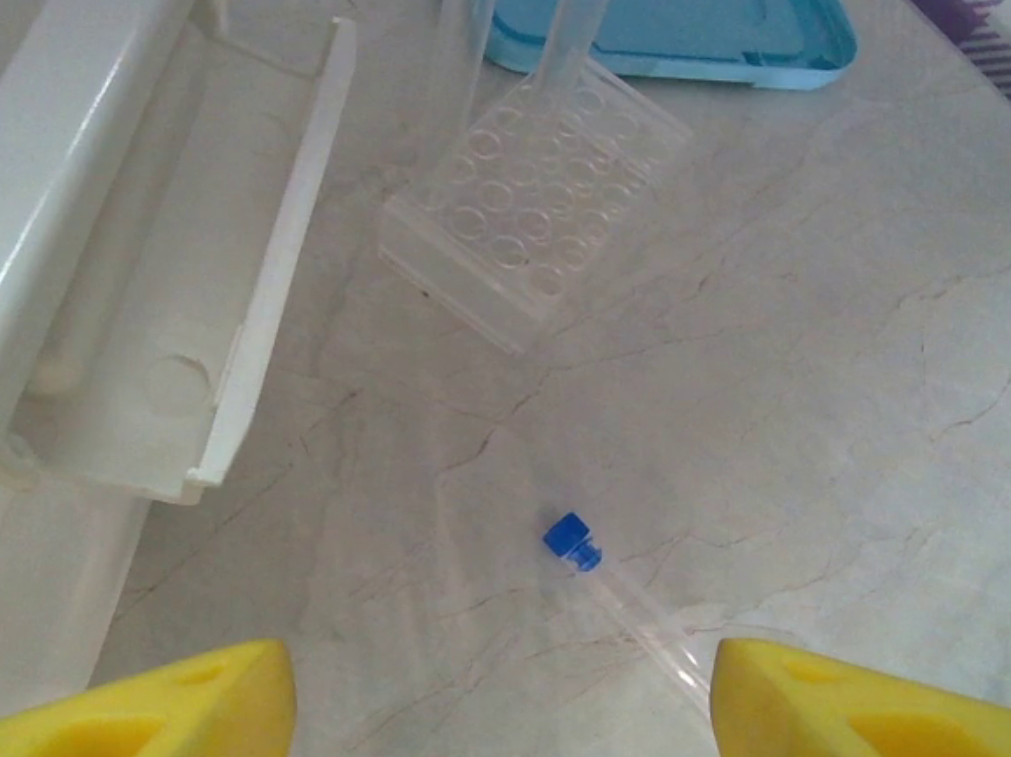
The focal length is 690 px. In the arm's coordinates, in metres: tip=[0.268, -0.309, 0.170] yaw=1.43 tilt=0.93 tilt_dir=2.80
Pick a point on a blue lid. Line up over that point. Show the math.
Blue lid: pixel (758, 39)
Where the gripper would land: (383, 716)
Error right in the image ≈ 0.193 m
Error up in the image ≈ 0.365 m
Image right, in the arm's axes = (cos(yaw), sin(yaw)) = (cos(1.43), sin(1.43)) = (0.140, 0.990)
Image up, in the arm's axes = (-sin(yaw), cos(yaw)) = (-0.990, 0.140)
Move = error right · image right + error up · image up = 0.193 · (0.140, 0.990) + 0.365 · (-0.990, 0.140) = (-0.334, 0.242) m
New position = tip + move = (0.268, -0.309) + (-0.334, 0.242) = (-0.066, -0.067) m
Distance to move = √((-0.334)² + 0.242²) = 0.412 m
Lined up before the move (within 0.02 m)? 0.412 ≥ 0.02, so no
